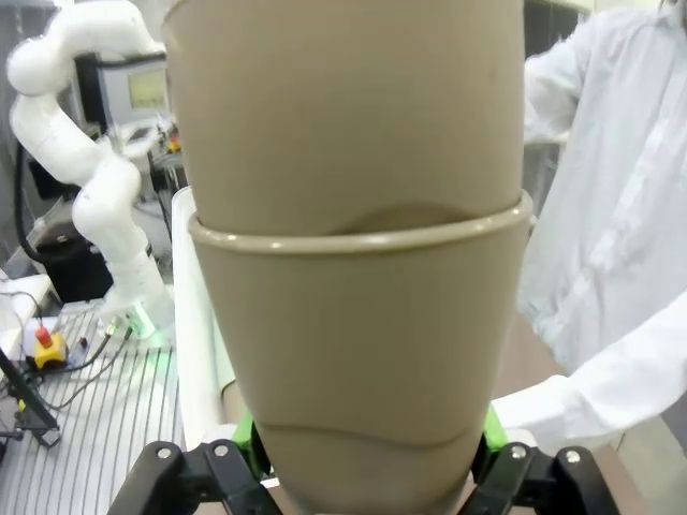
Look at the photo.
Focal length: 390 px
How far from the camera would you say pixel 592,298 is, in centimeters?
51.8 cm
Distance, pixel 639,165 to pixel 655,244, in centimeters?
11.0 cm
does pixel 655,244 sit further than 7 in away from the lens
yes
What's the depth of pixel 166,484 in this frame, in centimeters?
7.7 cm
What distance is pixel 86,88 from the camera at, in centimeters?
346.3 cm
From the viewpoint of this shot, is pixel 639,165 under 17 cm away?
no
